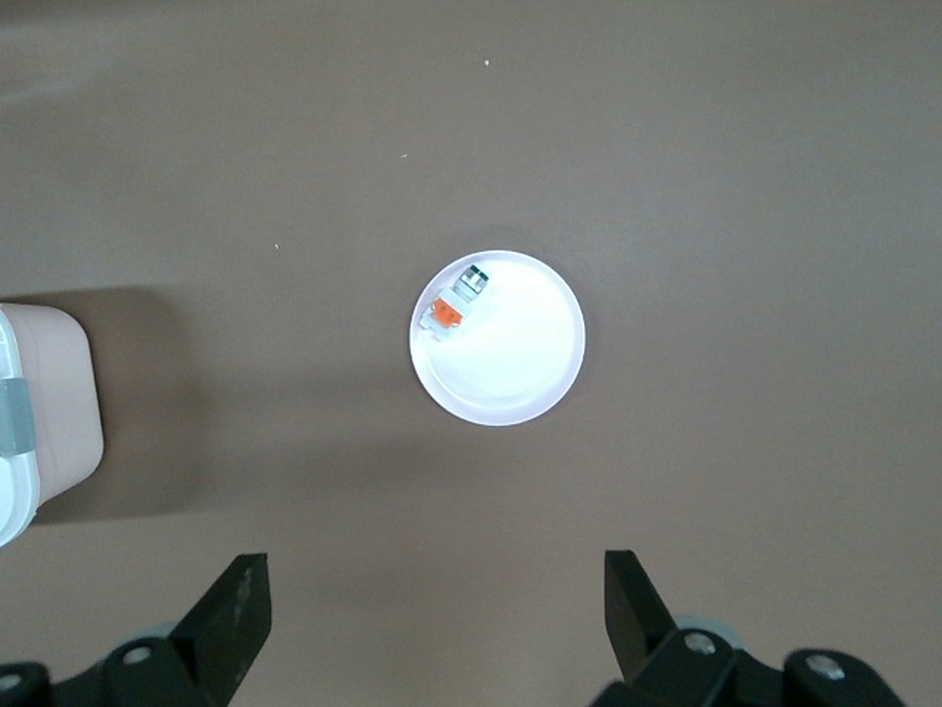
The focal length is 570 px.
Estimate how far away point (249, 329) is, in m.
0.622
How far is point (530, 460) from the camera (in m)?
0.628
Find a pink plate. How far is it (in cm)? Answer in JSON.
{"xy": [515, 368], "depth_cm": 61.5}
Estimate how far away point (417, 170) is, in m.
0.603
